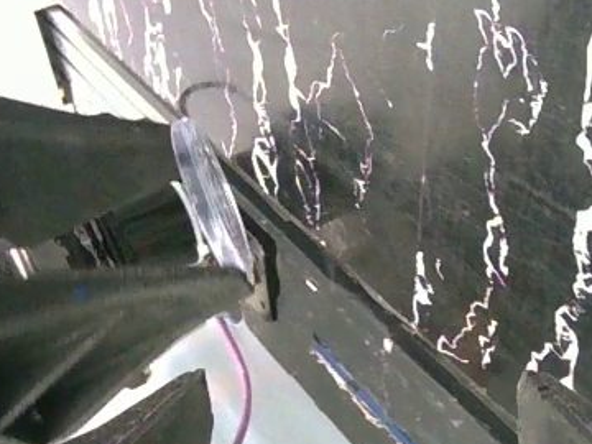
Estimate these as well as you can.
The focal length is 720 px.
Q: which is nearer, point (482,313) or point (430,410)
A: Point (482,313).
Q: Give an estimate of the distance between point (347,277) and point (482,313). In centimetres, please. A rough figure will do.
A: About 11 centimetres.
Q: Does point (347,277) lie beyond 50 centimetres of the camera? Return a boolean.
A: False
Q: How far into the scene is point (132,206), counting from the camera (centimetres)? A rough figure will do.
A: About 47 centimetres.
